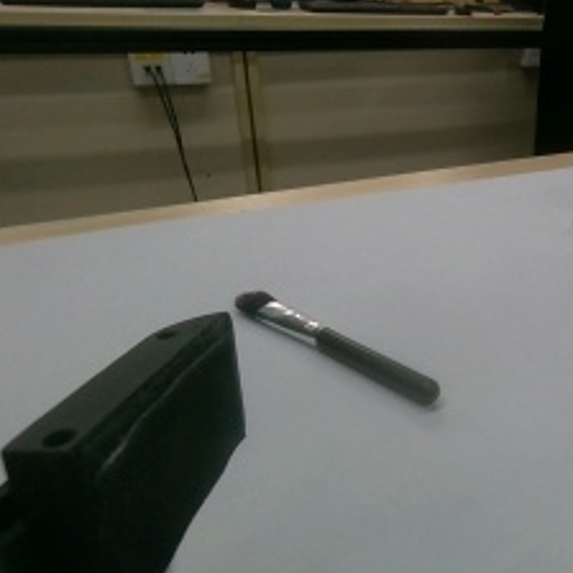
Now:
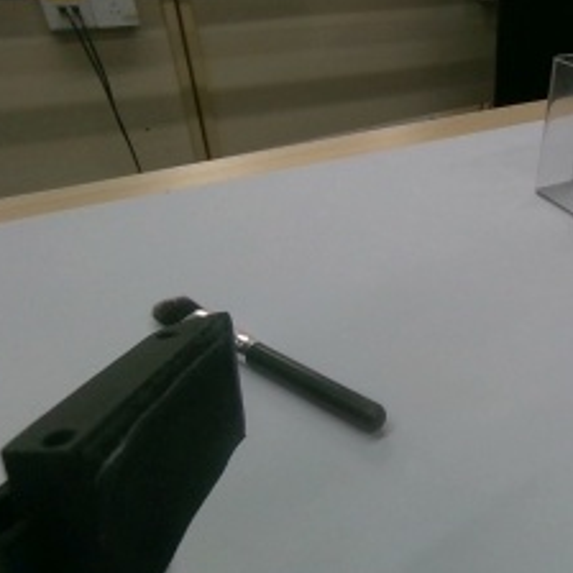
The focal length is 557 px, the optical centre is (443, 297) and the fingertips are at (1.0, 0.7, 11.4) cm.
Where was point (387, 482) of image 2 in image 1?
[439, 445]
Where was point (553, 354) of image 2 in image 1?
out of view
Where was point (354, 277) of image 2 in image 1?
[408, 284]
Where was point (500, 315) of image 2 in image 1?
[541, 322]
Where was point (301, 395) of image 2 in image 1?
[364, 373]
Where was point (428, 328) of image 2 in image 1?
[476, 327]
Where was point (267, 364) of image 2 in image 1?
[335, 346]
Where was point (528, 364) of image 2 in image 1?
[566, 361]
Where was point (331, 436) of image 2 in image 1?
[389, 407]
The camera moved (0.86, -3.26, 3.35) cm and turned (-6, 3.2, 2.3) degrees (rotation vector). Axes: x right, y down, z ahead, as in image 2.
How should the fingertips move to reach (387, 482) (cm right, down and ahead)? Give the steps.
In image 1: (439, 445)
Lens distortion: small
Corrected for the turn = (439, 445) rotated by (6, -3.2, -2.3) degrees = (413, 385)
Disparity in y = 385 - 482 = -97 px
Pixels from centre = 385 - 297 = 88 px
Depth = (focal length · move down - pixels from centre · move ahead) / disparity = (557 · (-3.26) - 88 · 3.35) / (-97) = (-1815.82 - 294.8) / (-97) = -2110.62 / (-97) = 21.8 cm
Right of the camera = (x - centre x) · depth / focal length = (387 - 443) · 21.8 / 557 = -2.2 cm
Down from the camera = (y - centre y) · depth / focal length = (482 - 297) · 21.8 / 557 = 7.2 cm
From the fingertips = (right, down, depth) - fingertips = (-2.2, 7.2, 21.8) - (1.0, 0.7, 11.4) = (-3.2, 6.5, 10.4) cm
Would the fingertips close on that exact spot? no
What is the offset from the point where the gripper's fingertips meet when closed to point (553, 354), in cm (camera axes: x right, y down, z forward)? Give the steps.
In image 1: out of view, so can't triangulate
Estimated depth ≈ 28.2 cm
Right of the camera = (x - centre x) · depth / focal length = (553 - 443) · 28.2 / 557 = 5.6 cm
Down from the camera = (y - centre y) · depth / focal length = (354 - 297) · 28.2 / 557 = 2.9 cm
From the fingertips = (right, down, depth) - fingertips = (5.6, 2.9, 28.2) - (1.0, 0.7, 11.4) = (4.6, 2.2, 16.8) cm
Would the fingertips close on that exact spot? no
